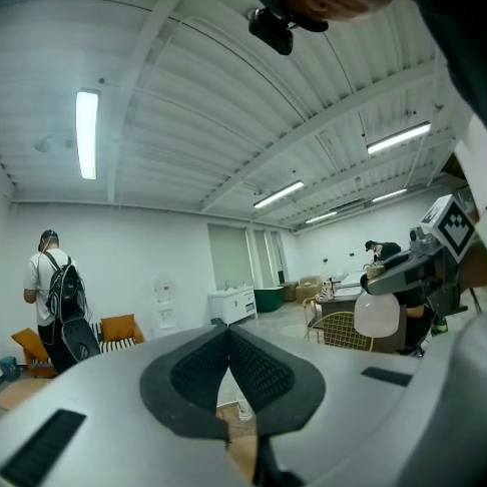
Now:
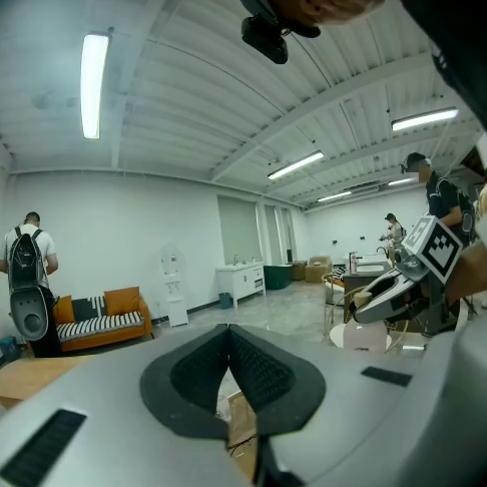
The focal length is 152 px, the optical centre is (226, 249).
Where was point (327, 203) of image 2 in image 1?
[315, 224]
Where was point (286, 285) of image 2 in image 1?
[278, 306]
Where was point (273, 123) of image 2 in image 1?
[254, 159]
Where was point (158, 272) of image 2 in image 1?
[152, 300]
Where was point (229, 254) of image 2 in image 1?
[221, 279]
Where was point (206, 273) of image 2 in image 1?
[199, 299]
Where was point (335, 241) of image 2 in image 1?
[325, 260]
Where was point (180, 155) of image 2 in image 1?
[171, 190]
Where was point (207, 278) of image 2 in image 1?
[200, 304]
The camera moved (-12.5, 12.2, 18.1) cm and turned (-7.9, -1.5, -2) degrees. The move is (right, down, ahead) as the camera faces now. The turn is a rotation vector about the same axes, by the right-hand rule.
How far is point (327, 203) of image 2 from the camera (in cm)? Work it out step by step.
Match in image 1: (315, 224)
Lens distortion: too large to triangulate
Estimated depth ≈ 502.3 cm
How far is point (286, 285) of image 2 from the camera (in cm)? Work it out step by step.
Match in image 1: (278, 306)
Lens distortion: small
Corrected for the turn = (278, 306) rotated by (7.9, 1.5, 2) degrees = (279, 285)
Parallax in x = 279 - 286 = -7 px, too small to triangulate
Estimated depth ≈ 379.3 cm
